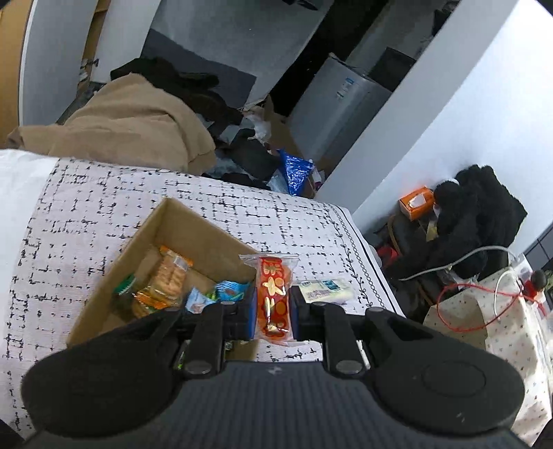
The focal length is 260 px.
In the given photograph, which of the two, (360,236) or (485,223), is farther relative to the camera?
(485,223)

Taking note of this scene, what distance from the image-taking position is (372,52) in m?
1.511

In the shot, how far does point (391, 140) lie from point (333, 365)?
3.154 ft

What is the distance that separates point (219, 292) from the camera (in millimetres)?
317

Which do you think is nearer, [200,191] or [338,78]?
[200,191]

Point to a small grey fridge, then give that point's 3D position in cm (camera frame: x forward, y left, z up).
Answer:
(339, 114), at (124.5, -35.3, 61.4)

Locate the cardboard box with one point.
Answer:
[152,242]

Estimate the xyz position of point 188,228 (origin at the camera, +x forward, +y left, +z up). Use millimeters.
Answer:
(299, 102, 1)

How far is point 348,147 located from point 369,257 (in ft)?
3.308

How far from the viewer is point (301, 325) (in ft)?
0.312

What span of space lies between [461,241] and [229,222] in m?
0.728

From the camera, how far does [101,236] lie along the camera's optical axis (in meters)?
0.299

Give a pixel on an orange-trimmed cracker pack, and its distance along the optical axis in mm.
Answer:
(169,273), 278 mm

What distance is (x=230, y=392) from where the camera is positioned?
1.97 inches

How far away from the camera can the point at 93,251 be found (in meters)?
0.279

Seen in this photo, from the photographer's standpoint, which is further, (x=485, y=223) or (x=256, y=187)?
(x=256, y=187)

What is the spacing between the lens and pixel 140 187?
393mm

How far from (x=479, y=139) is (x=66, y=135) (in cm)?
141.4

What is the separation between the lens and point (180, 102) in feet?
2.514

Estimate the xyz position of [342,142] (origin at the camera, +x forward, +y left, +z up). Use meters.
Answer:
(1.367, -0.393, 0.496)
